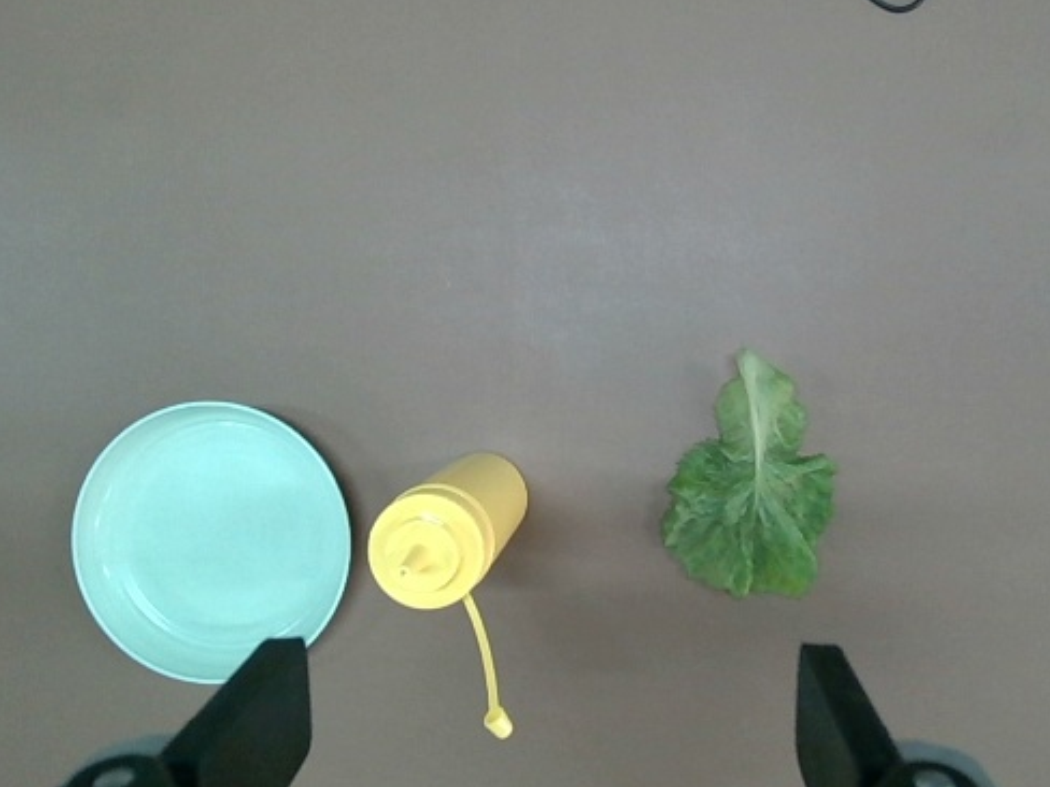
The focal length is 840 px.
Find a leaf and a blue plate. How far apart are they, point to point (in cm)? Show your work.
Leaf: pixel (747, 519), depth ≈ 57.6 cm
Blue plate: pixel (211, 540), depth ≈ 59.5 cm
Difference across the image ≈ 38.2 cm
Depth difference = 59.5 − 57.6 = 1.9 cm
Total distance = √(difference across the image² + depth difference²) = √(38.2² + 1.9²) = 38.2 cm
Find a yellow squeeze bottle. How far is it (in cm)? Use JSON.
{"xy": [446, 530], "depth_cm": 42.5}
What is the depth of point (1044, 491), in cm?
58.5
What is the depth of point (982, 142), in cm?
58.3
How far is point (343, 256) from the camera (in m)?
0.598
